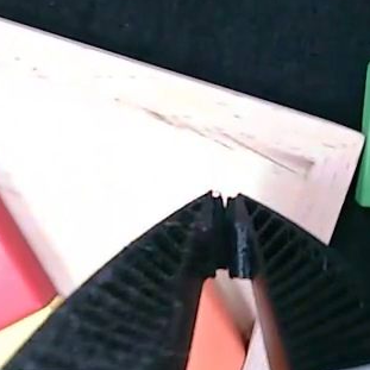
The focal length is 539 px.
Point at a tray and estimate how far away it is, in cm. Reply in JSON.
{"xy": [130, 86], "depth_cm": 12.8}
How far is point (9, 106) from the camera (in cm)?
13.4
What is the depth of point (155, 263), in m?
0.105
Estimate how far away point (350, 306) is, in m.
0.095
